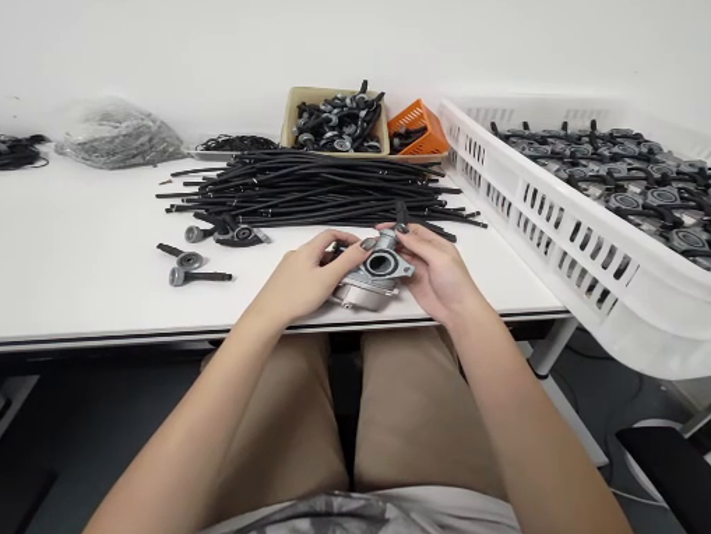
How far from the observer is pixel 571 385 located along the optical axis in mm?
1222

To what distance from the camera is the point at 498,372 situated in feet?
1.223

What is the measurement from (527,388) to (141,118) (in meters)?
0.682

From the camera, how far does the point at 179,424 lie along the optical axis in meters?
0.339

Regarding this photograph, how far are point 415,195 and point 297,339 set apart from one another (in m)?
0.307

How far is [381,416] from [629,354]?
1.098 ft

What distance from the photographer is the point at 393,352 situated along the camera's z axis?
2.177ft

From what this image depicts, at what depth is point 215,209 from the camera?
1.767 feet

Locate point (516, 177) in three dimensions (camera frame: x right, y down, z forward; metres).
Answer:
(0.183, -0.134, 0.475)

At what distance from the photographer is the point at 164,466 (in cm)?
32.7

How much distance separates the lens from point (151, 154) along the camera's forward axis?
65.3 cm

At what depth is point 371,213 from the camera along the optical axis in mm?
547

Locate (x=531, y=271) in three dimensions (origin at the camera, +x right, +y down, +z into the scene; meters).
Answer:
(0.193, 0.005, 0.481)

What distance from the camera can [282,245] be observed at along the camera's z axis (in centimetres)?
50.4

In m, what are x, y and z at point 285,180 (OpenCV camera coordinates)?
(-0.089, -0.146, 0.548)

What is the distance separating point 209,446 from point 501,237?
397 millimetres

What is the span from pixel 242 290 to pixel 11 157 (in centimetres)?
50.1
